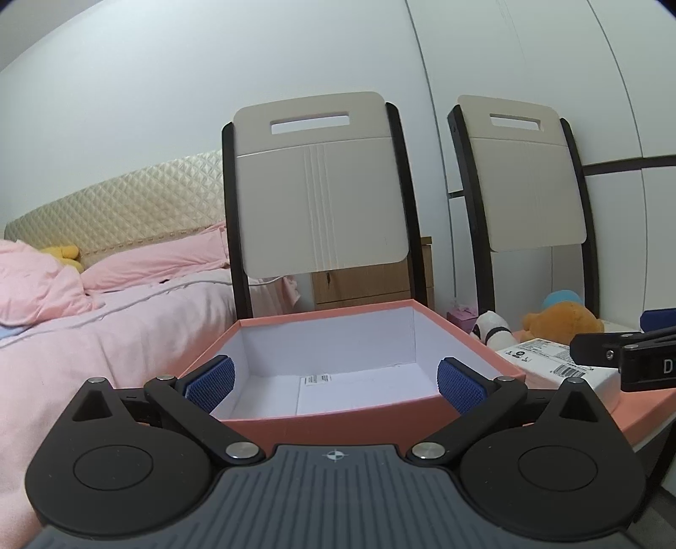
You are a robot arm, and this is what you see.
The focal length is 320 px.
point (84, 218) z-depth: 115.9 centimeters
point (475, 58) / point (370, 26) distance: 71.3 centimeters
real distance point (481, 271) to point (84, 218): 164.0 centimeters
